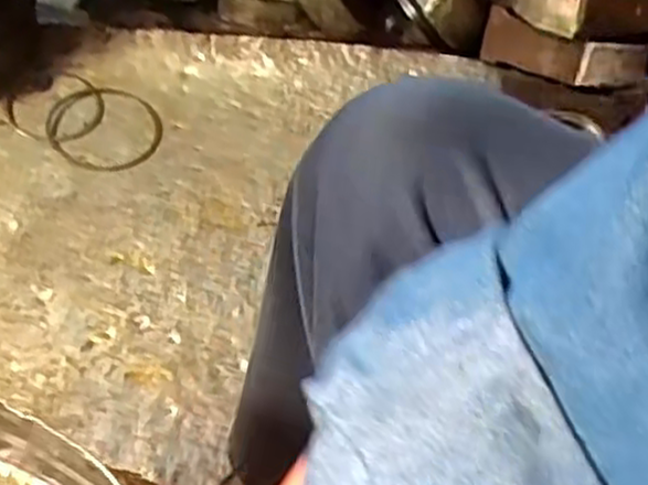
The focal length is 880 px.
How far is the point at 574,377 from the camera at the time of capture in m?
0.189

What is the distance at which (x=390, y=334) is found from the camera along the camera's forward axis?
221 millimetres

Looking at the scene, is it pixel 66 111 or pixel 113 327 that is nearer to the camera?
pixel 113 327

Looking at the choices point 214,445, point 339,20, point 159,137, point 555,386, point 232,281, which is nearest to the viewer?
point 555,386

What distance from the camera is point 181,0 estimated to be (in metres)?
1.272

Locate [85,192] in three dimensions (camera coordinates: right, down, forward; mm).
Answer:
(-288, -61, 1047)

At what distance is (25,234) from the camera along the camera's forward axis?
3.269 feet

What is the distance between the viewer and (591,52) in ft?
3.606

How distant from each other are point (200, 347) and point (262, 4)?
56.9 cm

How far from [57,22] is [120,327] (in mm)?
531

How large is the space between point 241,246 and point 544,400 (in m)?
0.843

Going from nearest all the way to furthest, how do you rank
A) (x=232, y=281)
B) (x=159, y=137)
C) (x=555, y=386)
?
(x=555, y=386), (x=232, y=281), (x=159, y=137)

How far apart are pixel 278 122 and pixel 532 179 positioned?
792mm

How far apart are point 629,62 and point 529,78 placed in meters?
0.130

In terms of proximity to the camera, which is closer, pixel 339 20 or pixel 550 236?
pixel 550 236

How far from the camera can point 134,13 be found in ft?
4.252

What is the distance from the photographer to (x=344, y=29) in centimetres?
128.2

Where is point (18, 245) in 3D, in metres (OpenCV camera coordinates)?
(-0.348, 0.003, 0.984)

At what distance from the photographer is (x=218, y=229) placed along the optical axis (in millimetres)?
1034

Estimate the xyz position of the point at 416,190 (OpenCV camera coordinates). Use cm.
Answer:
(4.0, -2.3, 37.9)

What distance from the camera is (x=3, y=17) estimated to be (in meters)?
1.125

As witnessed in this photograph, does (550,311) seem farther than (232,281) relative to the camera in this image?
No
